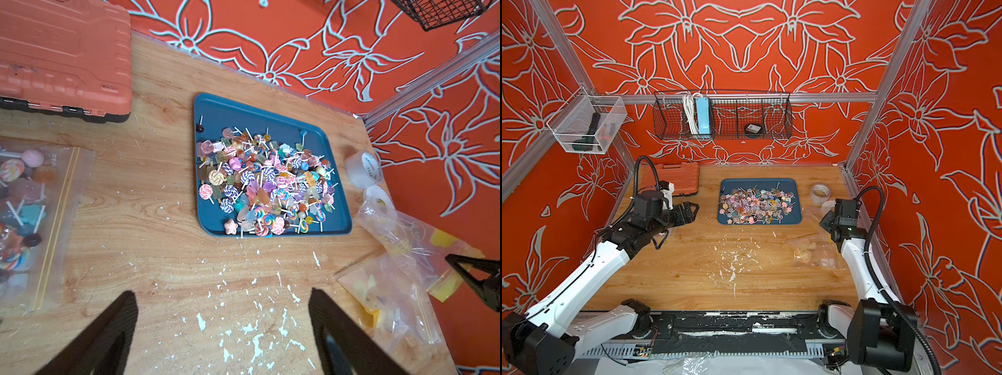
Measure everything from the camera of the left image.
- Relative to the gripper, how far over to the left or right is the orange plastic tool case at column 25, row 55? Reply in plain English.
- The side offset from the fingertips to the orange plastic tool case at column 25, row 55 works out to 23.7 centimeters left.
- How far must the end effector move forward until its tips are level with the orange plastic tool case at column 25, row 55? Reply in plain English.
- The approach depth from the fingertips to the orange plastic tool case at column 25, row 55 is about 22.8 centimeters.
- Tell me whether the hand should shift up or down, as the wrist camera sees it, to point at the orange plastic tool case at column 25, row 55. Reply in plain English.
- In the wrist camera image, pointing straight at the orange plastic tool case at column 25, row 55 requires the gripper to move up.
